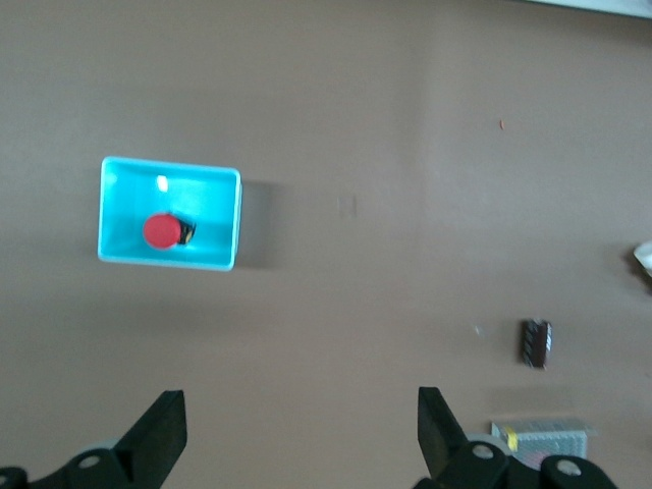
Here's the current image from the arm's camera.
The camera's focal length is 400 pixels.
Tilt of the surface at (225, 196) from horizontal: 2 degrees
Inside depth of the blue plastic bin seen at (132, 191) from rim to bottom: 67 millimetres
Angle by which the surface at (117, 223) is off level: 85 degrees
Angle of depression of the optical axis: 83 degrees
